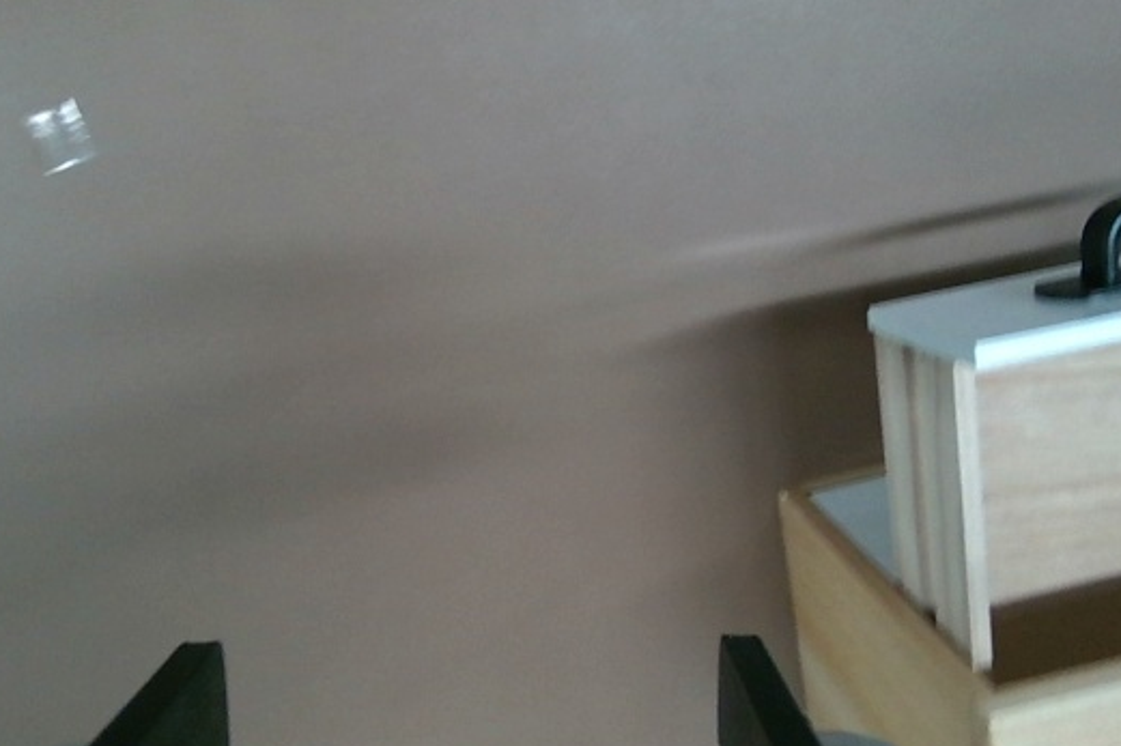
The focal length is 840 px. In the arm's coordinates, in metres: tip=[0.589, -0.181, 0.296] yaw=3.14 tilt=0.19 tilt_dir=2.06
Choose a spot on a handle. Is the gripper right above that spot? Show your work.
Handle: pixel (1109, 222)
Going straight down, the gripper lands at: (459, 313)
Gap right in the image ~ 0.252 m
Gap up in the image ~ 0.058 m
Image right, in the arm's axes = (cos(yaw), sin(yaw)) = (cos(3.14), sin(3.14)) = (-1.000, 0.002)
Image up, in the arm's axes = (-sin(yaw), cos(yaw)) = (-0.002, -1.000)
Move = gap right * image right + gap up * image up = 0.252 * (-1.000, 0.002) + 0.058 * (-0.002, -1.000) = (-0.252, -0.057) m
New position = tip + move = (0.589, -0.181) + (-0.252, -0.057) = (0.337, -0.238) m
Length of the move = sqrt((-0.252)**2 + (-0.057)**2) = 0.258 m
Lined up (within 0.02 m)? 0.258 >= 0.02, so no
